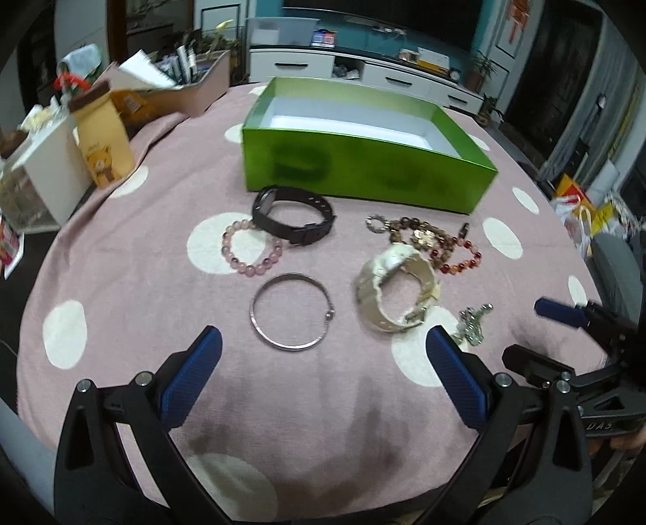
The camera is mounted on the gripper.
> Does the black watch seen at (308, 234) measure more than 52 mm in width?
yes
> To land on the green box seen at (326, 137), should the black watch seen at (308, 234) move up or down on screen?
up
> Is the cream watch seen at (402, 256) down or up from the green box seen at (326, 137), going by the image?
down
